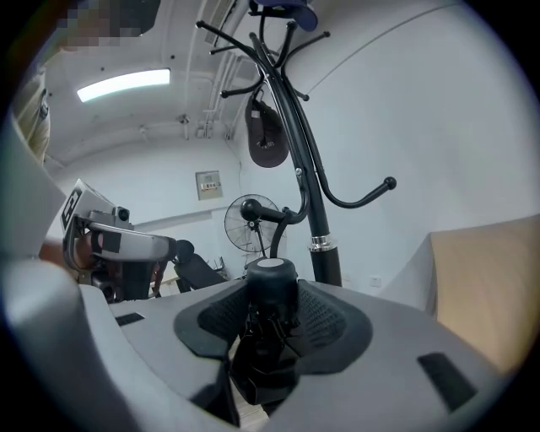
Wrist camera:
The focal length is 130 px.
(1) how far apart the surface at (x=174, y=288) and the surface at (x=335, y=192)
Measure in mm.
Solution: 2950 mm
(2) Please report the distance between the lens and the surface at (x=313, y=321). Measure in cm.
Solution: 7.6 cm
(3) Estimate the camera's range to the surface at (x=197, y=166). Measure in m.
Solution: 2.287 m
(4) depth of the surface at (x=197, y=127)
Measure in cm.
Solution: 212.7 cm
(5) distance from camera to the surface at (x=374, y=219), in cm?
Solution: 79.9 cm
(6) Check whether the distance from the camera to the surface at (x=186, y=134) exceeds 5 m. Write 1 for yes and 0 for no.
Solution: 0
